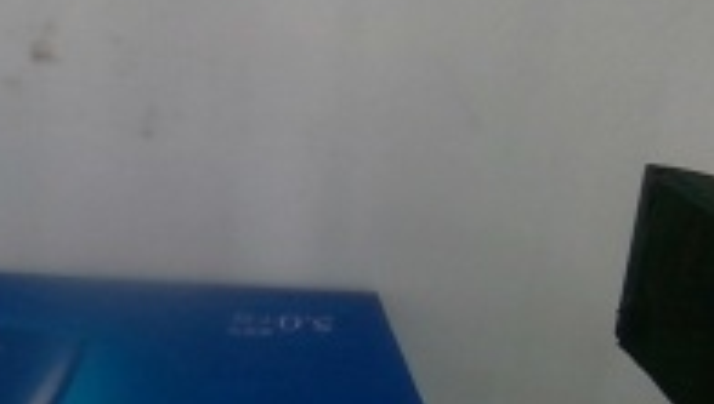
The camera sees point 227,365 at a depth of 217 mm.
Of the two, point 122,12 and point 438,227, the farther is point 438,227.
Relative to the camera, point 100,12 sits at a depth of 239 mm.
